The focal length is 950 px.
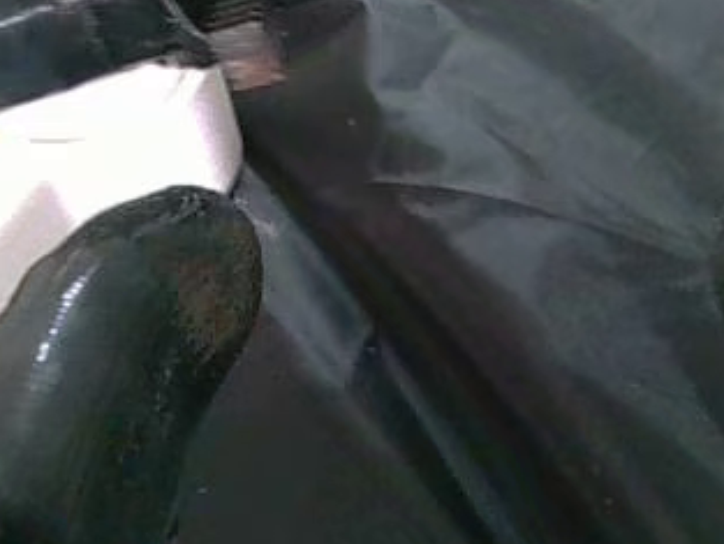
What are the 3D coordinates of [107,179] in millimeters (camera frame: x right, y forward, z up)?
(-52, 192, 19)

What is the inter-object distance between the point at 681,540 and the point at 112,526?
5.50 inches

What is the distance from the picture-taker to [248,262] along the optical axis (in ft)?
0.327

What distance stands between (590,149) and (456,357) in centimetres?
7.0

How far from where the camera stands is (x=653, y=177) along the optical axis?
229 millimetres

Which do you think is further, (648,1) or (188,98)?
(648,1)

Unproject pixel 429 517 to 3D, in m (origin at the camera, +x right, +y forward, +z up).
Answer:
(0.013, 0.189, -0.048)

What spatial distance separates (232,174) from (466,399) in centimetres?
7.3

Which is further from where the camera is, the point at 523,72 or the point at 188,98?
the point at 523,72

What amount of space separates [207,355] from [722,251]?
0.056 meters

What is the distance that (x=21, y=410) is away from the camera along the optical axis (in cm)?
6.3

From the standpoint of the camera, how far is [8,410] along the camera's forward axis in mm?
63

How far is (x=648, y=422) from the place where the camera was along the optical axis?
0.192m

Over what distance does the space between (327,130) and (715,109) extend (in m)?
0.104

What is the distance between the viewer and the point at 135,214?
8.5 cm

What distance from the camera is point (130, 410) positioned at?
0.229 feet

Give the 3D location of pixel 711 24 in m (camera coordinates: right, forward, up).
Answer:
(0.102, 0.263, 0.072)

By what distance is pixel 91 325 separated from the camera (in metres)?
0.070

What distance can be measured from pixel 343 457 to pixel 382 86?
0.370ft

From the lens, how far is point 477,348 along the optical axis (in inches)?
8.22

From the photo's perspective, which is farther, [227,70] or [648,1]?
[648,1]
